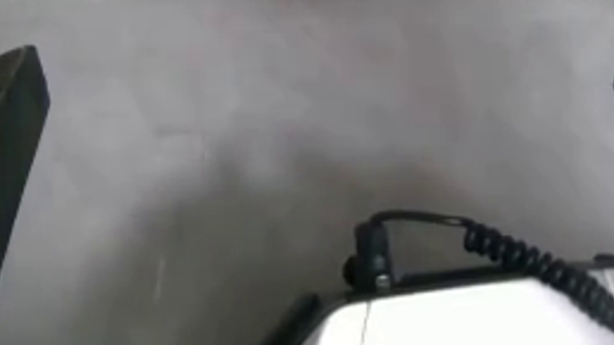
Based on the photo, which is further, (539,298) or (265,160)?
(265,160)

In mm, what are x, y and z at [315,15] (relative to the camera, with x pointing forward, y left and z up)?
(785, -8, 162)

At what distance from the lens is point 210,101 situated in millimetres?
757

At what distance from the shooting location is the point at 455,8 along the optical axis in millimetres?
823

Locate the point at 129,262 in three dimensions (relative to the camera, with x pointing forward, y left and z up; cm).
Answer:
(73.3, 16.7, -8.4)

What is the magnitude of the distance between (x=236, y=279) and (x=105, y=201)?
146 mm

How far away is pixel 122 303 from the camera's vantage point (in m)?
0.730

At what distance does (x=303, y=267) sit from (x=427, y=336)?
9.79 inches

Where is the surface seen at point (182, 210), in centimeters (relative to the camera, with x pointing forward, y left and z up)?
(74.6, 12.0, -3.5)

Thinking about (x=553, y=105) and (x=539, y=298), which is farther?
(x=553, y=105)

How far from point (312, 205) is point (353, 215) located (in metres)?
0.042

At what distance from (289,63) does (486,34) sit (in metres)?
0.221

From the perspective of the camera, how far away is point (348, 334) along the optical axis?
0.524 metres

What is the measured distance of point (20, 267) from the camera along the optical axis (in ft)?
2.324

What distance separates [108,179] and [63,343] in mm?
155

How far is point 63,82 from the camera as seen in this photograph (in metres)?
0.716

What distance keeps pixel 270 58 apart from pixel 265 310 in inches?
9.71

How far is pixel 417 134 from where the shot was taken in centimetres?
80.6

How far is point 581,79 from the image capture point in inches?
33.55

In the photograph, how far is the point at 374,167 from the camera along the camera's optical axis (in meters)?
0.793
